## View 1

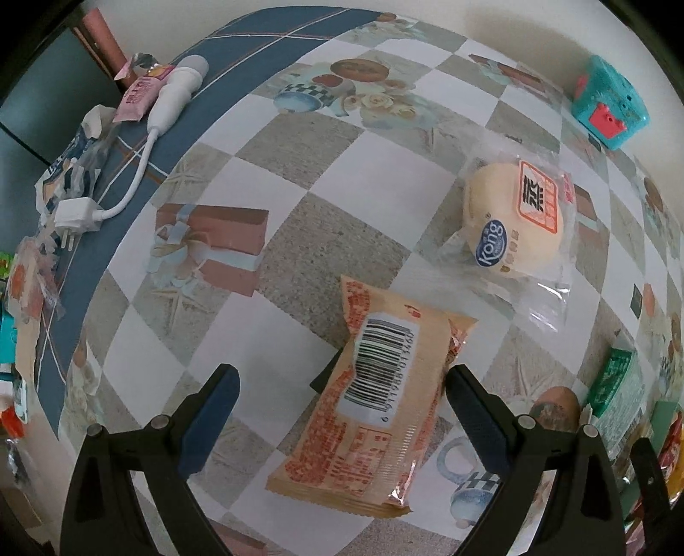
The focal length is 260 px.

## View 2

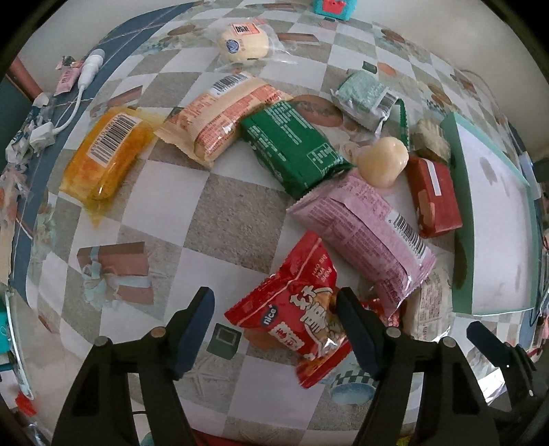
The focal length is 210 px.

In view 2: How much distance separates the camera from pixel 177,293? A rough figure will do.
Relative to the camera, pixel 177,293 sits at a depth of 141mm.

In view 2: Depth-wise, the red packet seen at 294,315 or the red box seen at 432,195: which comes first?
Out of the red packet seen at 294,315 and the red box seen at 432,195, closest to the camera is the red packet.

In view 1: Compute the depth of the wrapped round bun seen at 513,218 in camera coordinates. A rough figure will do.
From where the picture was taken, the wrapped round bun seen at 513,218 is about 87mm away.

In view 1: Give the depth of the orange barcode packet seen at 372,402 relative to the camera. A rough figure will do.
The z-distance from the camera to the orange barcode packet seen at 372,402 is 87mm.

